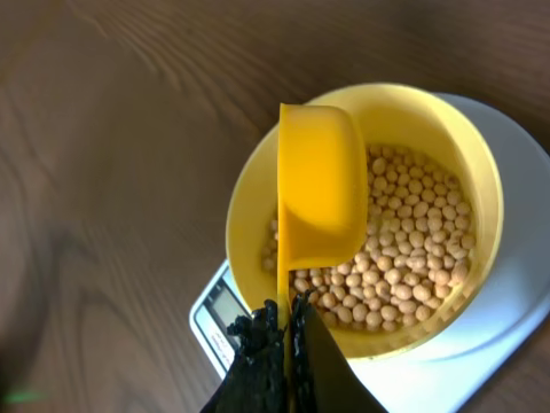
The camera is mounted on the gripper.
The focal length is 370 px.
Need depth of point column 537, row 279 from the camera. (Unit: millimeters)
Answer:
The camera sees point column 537, row 279 at a depth of 153 millimeters.
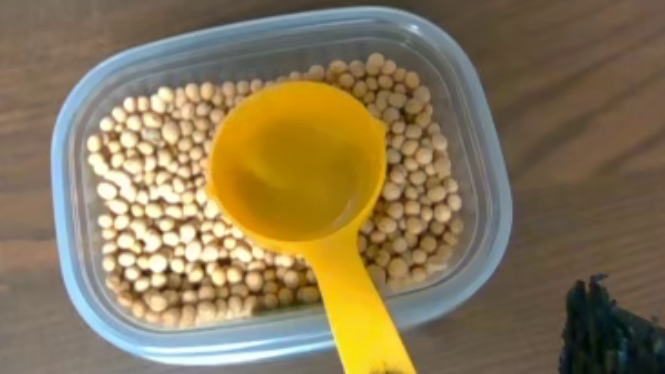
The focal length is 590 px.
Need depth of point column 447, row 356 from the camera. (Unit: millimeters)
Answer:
The camera sees point column 447, row 356 at a depth of 276 millimeters.
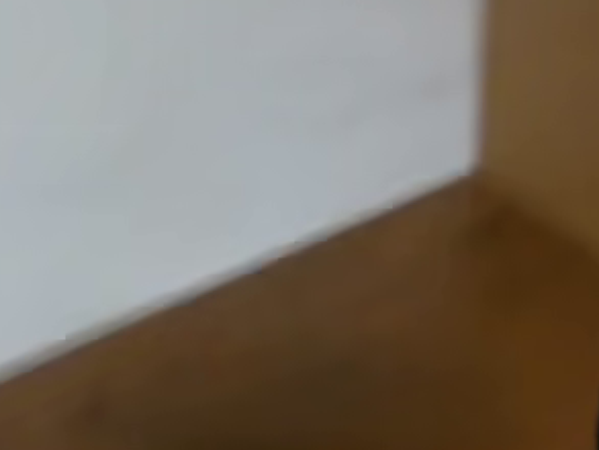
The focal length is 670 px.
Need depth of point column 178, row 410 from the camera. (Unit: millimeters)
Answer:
The camera sees point column 178, row 410 at a depth of 517 millimeters.
